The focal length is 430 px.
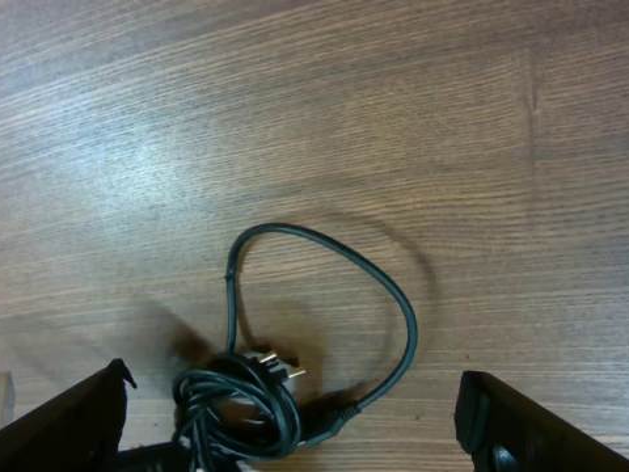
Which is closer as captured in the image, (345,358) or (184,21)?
(184,21)

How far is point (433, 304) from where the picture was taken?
9.89 inches

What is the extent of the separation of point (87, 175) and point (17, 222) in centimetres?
7.4

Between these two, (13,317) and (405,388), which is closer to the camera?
(405,388)

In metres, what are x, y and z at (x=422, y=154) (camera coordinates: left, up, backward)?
(-0.058, 0.044, -0.232)

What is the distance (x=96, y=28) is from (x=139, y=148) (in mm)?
76

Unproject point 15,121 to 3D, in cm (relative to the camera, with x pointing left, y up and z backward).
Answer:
(20.4, 7.8, -27.9)

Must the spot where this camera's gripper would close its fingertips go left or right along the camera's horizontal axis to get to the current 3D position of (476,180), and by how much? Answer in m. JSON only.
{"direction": "right", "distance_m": 0.090}

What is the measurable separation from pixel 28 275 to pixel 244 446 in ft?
0.667

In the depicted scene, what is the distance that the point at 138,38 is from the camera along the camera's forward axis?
24.8 centimetres

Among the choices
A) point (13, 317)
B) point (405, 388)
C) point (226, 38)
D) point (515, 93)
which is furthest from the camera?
point (13, 317)

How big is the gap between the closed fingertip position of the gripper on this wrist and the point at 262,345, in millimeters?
193

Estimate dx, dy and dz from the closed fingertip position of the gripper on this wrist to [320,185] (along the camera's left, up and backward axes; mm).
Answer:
(-7, 64, -153)

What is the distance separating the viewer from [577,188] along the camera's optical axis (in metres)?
0.221

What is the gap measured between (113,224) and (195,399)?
0.128 metres

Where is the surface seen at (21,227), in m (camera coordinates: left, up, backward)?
(0.213, 0.006, -0.298)

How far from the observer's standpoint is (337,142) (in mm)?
240

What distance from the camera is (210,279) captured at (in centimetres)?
27.7

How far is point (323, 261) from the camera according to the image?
0.258m

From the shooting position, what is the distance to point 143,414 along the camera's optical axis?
317 millimetres

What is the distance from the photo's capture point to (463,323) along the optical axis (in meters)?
0.250

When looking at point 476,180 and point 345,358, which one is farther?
point 345,358

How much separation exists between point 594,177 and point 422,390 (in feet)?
0.502

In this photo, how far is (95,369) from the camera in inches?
12.44

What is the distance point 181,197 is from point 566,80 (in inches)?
8.71

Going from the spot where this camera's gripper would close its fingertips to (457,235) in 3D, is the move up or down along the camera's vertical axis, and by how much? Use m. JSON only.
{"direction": "up", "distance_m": 0.035}

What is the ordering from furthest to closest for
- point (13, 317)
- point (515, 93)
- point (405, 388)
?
1. point (13, 317)
2. point (405, 388)
3. point (515, 93)
